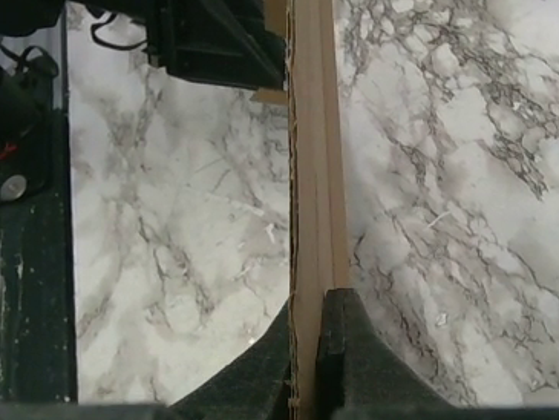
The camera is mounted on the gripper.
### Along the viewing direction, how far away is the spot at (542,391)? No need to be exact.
0.35 m

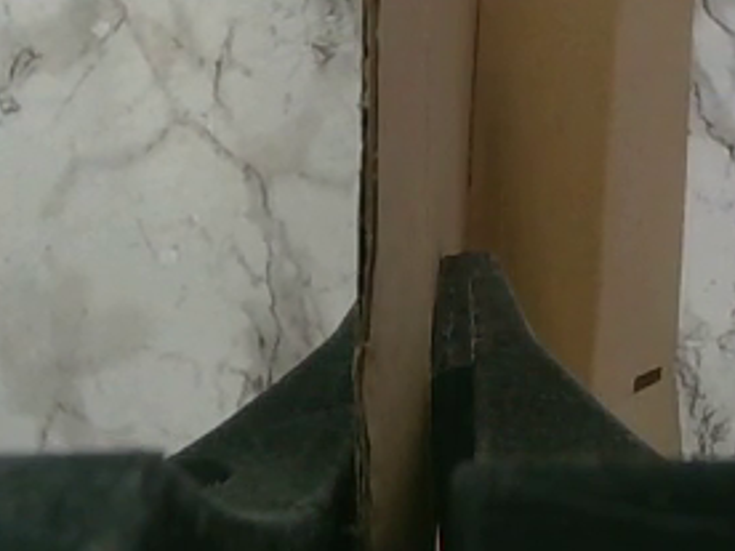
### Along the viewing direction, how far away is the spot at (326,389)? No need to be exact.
0.10 m

